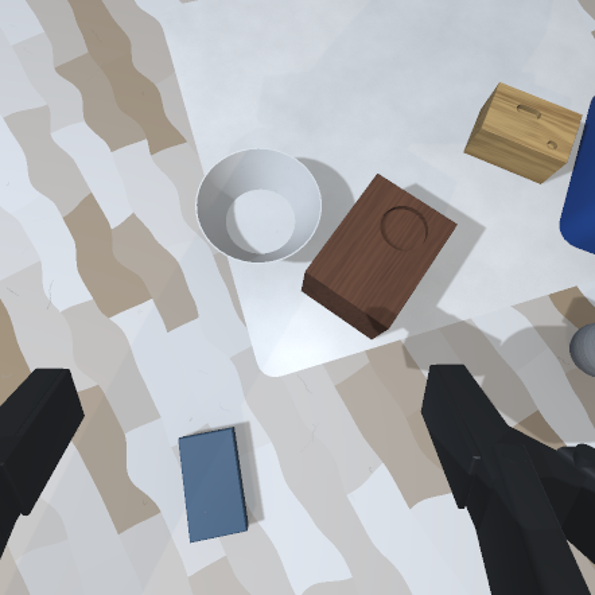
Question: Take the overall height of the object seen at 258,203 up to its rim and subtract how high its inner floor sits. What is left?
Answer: 2.9 centimeters.

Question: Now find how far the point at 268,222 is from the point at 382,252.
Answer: 9.6 centimeters.

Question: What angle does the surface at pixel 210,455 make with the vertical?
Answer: 90 degrees.

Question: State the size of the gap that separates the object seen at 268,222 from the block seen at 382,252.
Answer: 1.2 centimeters.

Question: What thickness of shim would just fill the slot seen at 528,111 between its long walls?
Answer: 0.9 centimeters.

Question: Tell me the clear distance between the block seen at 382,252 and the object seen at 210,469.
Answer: 10.7 centimeters.

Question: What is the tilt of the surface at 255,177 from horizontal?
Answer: 60 degrees.

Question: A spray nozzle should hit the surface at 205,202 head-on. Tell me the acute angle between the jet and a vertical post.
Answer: 61 degrees.

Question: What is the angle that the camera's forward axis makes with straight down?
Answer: 14 degrees.

